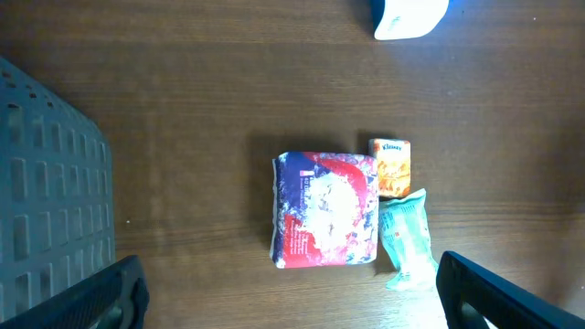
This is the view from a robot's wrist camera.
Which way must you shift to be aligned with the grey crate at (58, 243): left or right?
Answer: Left, judging by the image.
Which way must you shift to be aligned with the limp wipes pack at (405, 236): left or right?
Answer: Right, judging by the image.
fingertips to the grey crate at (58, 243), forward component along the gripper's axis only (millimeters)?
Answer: Close to 107 millimeters.
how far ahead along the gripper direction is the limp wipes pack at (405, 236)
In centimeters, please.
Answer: About 22.5 centimeters along the axis.
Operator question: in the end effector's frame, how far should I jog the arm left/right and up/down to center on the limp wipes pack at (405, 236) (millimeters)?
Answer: The gripper should go 141 millimeters to the right and 172 millimeters down.
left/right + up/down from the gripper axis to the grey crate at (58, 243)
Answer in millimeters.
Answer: To line the gripper up with the grey crate at (58, 243) in its own frame, it should move 183 millimeters to the left and 84 millimeters down.
